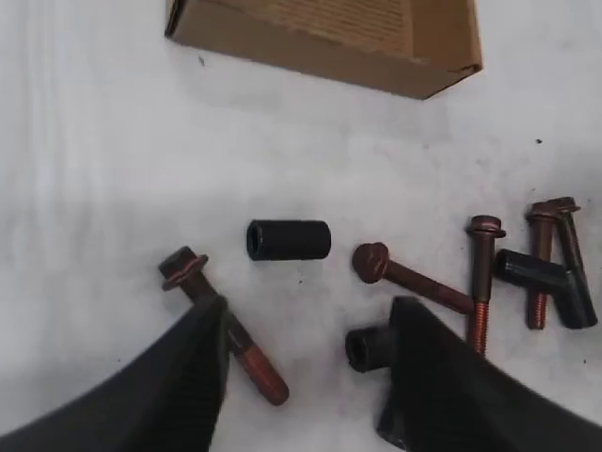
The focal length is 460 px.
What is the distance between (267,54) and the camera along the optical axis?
221 mm

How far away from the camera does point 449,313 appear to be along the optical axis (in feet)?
0.805

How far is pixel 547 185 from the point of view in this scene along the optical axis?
0.306 metres

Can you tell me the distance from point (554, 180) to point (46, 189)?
296 mm

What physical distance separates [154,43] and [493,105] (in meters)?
0.211

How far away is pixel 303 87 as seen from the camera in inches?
9.41

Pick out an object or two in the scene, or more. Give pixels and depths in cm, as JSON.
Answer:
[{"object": "copper-coloured bolt", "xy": [246, 350], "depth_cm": 18.7}, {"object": "black sleeve", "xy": [289, 240], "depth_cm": 19.7}]

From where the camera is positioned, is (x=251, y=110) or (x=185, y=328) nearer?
(x=185, y=328)

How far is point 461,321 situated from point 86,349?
18.1 cm

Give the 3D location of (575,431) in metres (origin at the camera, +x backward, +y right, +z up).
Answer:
(-0.063, 0.037, -0.030)

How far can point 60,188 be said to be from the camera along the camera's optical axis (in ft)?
0.582

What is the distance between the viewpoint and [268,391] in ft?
0.617

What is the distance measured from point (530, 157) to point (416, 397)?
0.831 ft

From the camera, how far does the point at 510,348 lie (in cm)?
25.9

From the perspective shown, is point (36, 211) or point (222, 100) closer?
point (36, 211)

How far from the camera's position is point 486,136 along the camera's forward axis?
292 millimetres

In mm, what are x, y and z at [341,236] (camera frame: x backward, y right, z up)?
(-227, 20, -15)

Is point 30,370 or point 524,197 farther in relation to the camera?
point 524,197
